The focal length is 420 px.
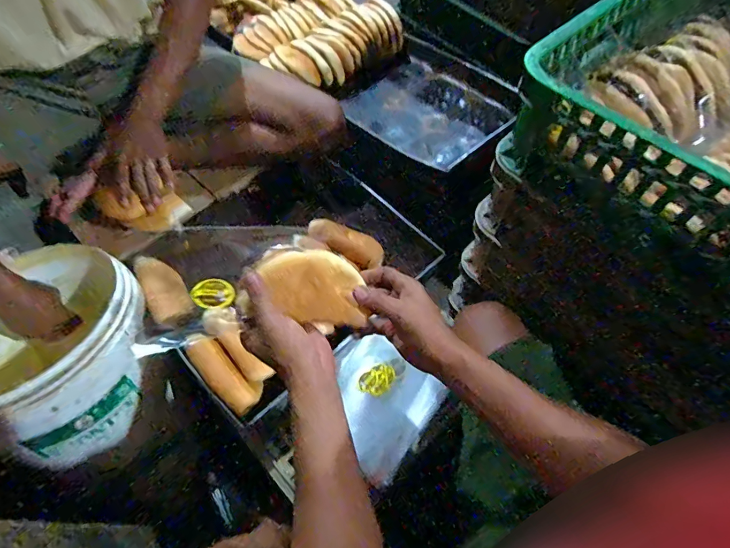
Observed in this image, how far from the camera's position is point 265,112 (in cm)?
81.6

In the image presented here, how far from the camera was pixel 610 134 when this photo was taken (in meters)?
0.435

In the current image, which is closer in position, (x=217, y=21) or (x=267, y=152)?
(x=267, y=152)

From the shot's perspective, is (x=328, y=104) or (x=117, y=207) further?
(x=328, y=104)

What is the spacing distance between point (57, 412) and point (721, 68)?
97.6cm

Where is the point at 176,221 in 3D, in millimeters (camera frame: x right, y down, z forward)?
(-345, -96, 776)

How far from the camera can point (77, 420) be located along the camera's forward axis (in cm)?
58.6

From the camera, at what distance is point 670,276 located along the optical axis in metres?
0.494

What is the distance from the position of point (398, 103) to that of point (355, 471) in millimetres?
992

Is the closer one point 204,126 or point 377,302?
point 377,302

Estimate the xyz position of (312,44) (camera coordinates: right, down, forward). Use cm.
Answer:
(-13.8, -60.9, 112.4)

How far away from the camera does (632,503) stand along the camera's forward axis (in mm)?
382

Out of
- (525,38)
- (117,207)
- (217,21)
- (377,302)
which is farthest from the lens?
(217,21)

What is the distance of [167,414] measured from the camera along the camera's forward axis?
28.92 inches

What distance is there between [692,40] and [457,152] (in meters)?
0.496

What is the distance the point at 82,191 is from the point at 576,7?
1.188m

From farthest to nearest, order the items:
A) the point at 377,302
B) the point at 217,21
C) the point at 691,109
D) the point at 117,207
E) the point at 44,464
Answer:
the point at 217,21 → the point at 117,207 → the point at 44,464 → the point at 691,109 → the point at 377,302

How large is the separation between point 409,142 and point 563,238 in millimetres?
546

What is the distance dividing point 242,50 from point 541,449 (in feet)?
3.940

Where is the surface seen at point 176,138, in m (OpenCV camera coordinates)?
(-0.356, -0.255, 0.800)

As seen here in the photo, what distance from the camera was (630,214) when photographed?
48.4cm

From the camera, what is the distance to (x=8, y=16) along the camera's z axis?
0.649 meters

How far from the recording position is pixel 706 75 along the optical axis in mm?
552
